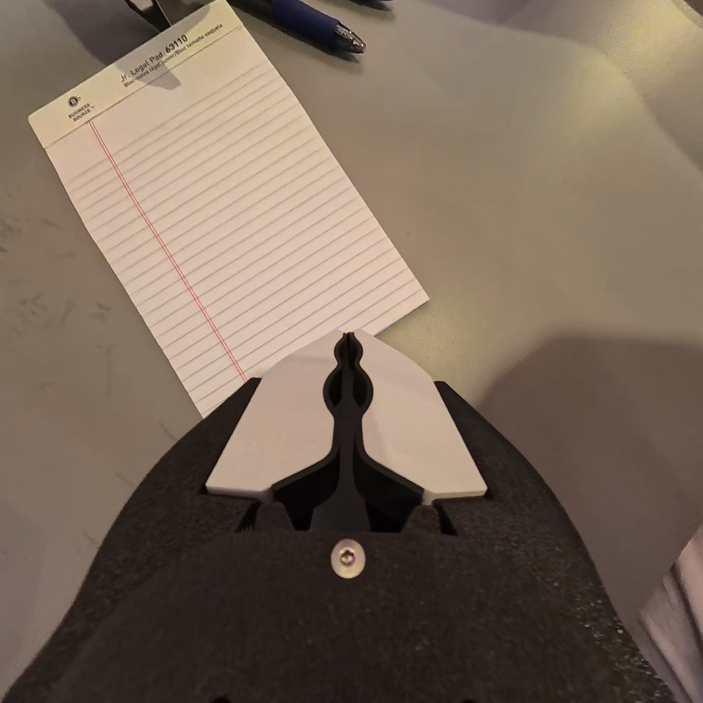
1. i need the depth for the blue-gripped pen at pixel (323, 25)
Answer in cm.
~15.4 cm.
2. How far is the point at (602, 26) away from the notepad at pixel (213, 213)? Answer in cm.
~23.3 cm.
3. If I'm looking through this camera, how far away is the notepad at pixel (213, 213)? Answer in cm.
~15.7 cm.
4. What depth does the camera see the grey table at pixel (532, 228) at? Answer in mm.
~152 mm.
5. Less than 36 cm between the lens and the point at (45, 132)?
Yes.
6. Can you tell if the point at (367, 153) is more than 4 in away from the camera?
Yes.
